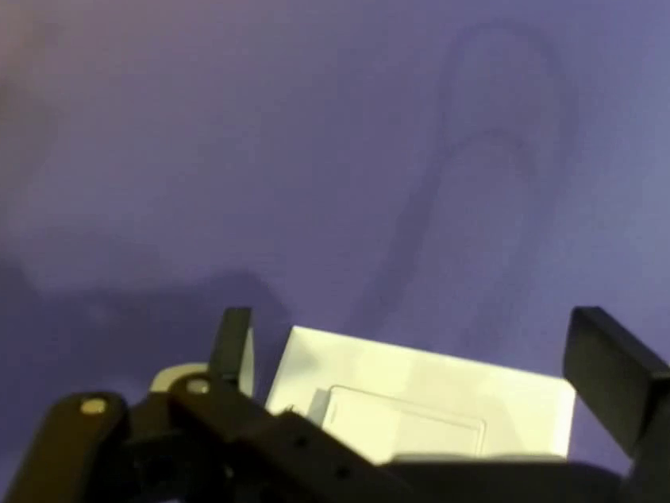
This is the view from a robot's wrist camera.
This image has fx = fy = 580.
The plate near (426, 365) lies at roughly 243 millimetres from the camera.
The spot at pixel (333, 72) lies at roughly 356 millimetres from the camera.
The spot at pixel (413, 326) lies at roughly 259 millimetres from the camera.
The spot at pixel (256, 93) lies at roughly 369 millimetres from the camera.
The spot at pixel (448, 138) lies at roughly 301 millimetres from the camera.
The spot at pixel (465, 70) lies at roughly 320 millimetres from the camera.
